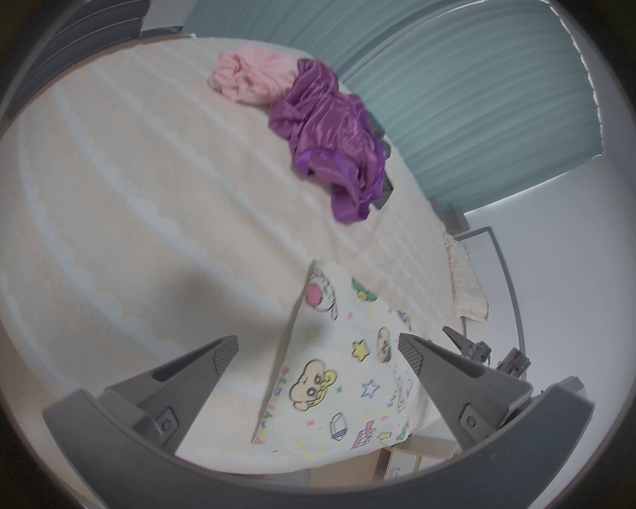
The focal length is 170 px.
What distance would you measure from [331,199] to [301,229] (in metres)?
0.10

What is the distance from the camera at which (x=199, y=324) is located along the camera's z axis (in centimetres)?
11.4

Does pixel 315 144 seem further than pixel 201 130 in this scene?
Yes

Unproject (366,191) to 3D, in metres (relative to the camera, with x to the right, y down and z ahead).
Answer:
(0.095, -0.122, 0.311)

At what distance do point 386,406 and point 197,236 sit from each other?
0.28 meters

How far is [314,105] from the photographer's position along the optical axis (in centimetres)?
23.8

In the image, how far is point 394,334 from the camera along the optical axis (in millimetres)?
216

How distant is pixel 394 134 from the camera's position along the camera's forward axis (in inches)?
45.47

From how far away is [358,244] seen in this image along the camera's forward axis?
0.29m

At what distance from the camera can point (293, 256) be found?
0.20 m

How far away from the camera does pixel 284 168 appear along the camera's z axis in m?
0.23

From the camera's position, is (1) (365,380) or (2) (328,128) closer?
(1) (365,380)

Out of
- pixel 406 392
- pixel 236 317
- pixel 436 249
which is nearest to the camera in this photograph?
pixel 236 317

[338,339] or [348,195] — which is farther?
[348,195]

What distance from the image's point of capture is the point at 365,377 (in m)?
0.15

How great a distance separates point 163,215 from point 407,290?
1.538 feet

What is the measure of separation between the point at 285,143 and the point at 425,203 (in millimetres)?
1168

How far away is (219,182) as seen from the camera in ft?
0.52

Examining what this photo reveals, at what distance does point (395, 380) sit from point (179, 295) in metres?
0.25

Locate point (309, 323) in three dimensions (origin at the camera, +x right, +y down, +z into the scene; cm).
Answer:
(-0.7, 6.4, 15.2)

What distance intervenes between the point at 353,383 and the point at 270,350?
0.293 feet

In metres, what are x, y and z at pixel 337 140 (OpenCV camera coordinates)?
(0.032, -0.188, 0.249)

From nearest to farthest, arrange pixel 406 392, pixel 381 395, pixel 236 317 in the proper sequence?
pixel 236 317 → pixel 381 395 → pixel 406 392
